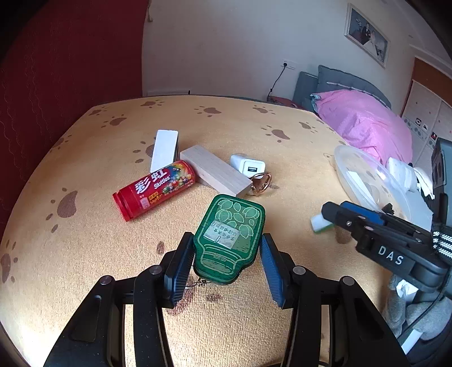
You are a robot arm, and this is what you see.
Before I do anything, I need to know how wide the green tin is. Use a full sentence.

From the image, the width of the green tin is estimated at 0.041 meters.

From the camera, how far is the yellow paw-print cloth? Tell me briefly.

The depth of the yellow paw-print cloth is 0.341 meters.

How far from the green tin @ <229, 237> is the yellow paw-print cloth @ <254, 127>? Use a full sentence.

Taking depth into account, the yellow paw-print cloth and the green tin are 0.287 meters apart.

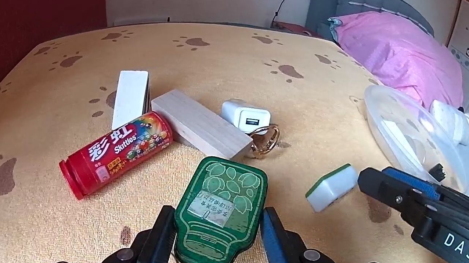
From the camera, how far is the white block @ <130, 99>? Tell me briefly.

The depth of the white block @ <130, 99> is 0.195 meters.

How far from the wooden block @ <202, 128> is the white USB charger @ <245, 117>? Use a full sentence.

Taking depth into account, the white USB charger and the wooden block @ <202, 128> are 0.036 meters apart.

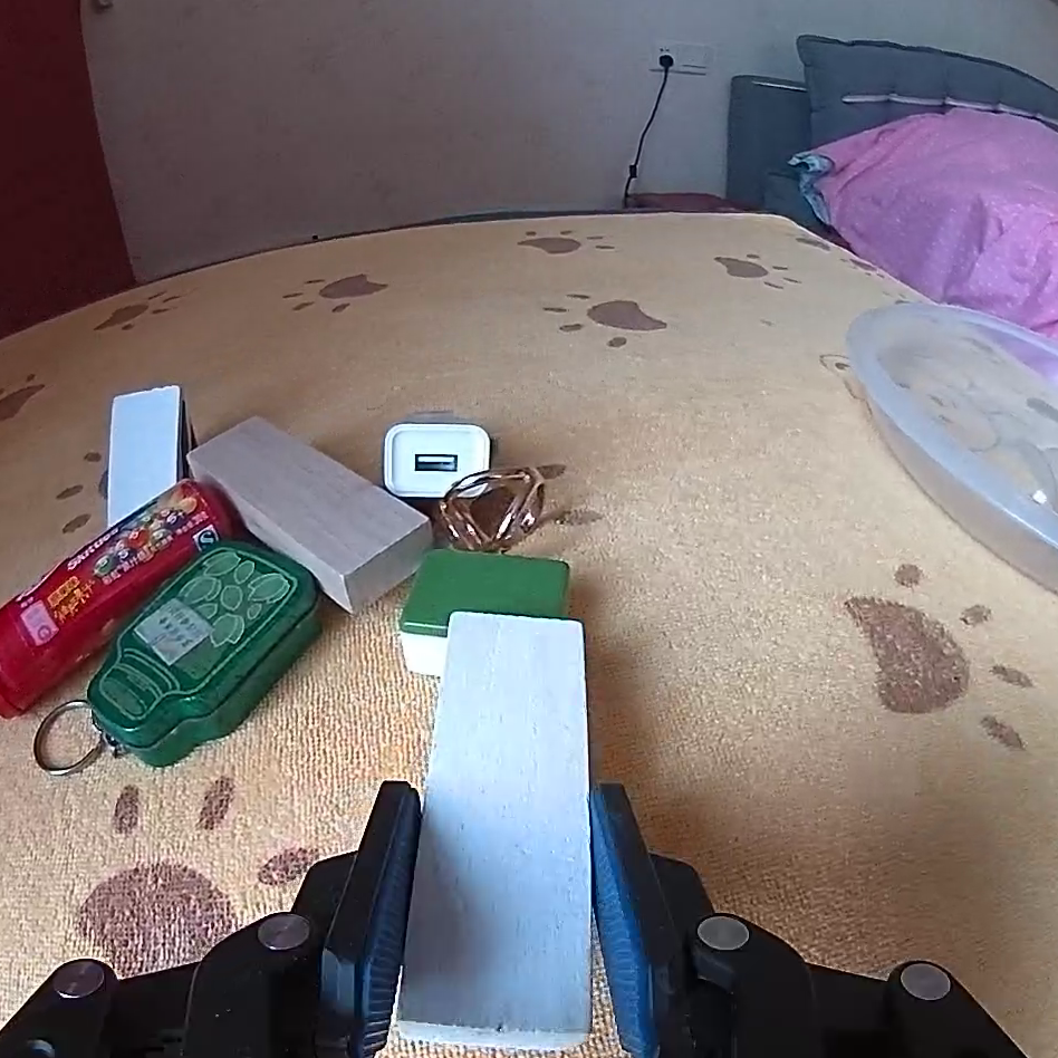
From the camera, how far is the red candy tube? Tell me briefly.

The depth of the red candy tube is 0.166 meters.

How far from the green tin @ <207, 647> is the white block @ <145, 441>? Use a full sentence.

Taking depth into account, the white block @ <145, 441> and the green tin are 0.101 meters apart.

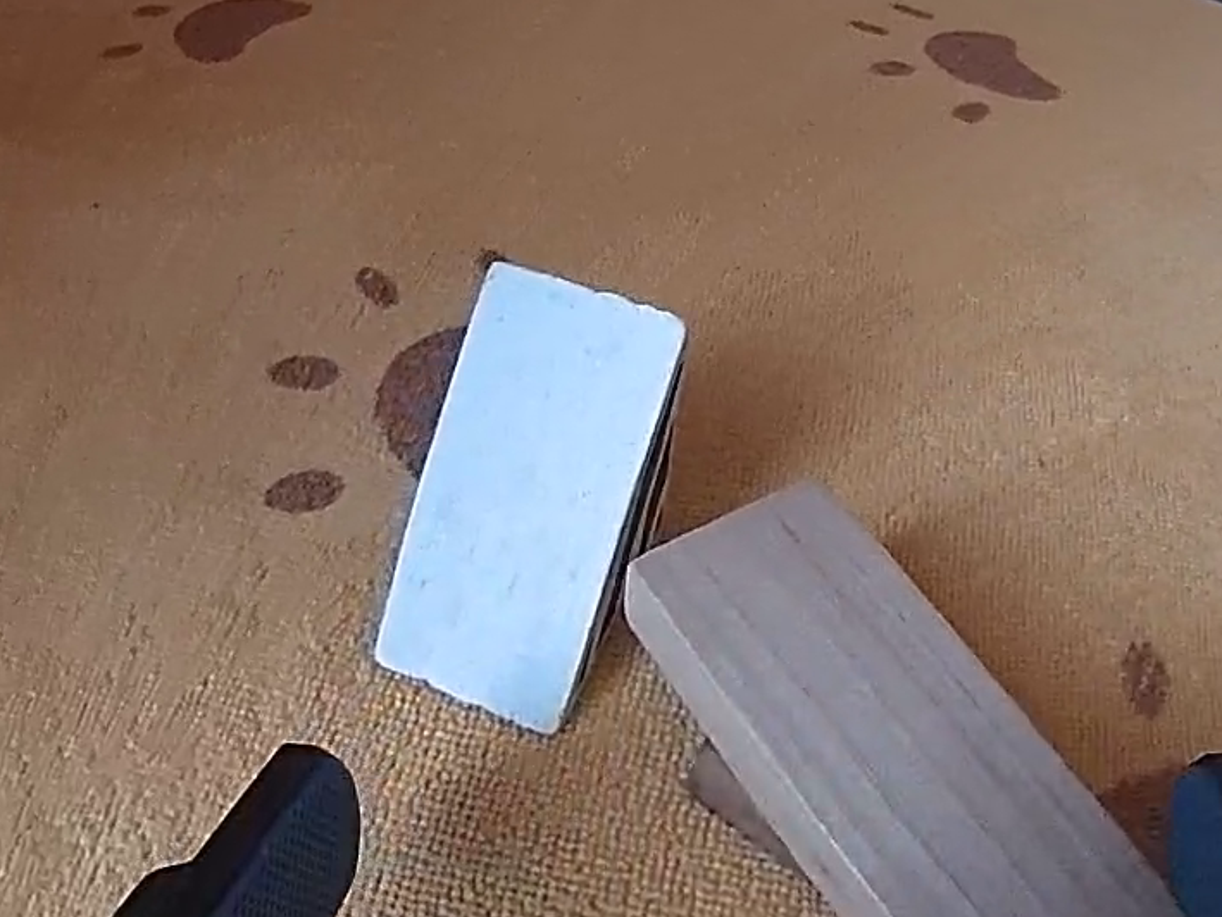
From the camera, how far is the pale wooden block @ <924, 843>? Tell me briefly.

The depth of the pale wooden block @ <924, 843> is 0.109 meters.

How far from the white rectangular block @ <531, 499> is the pale wooden block @ <924, 843>? Use a full sentence.

Taking depth into account, the pale wooden block @ <924, 843> and the white rectangular block @ <531, 499> are 0.066 meters apart.

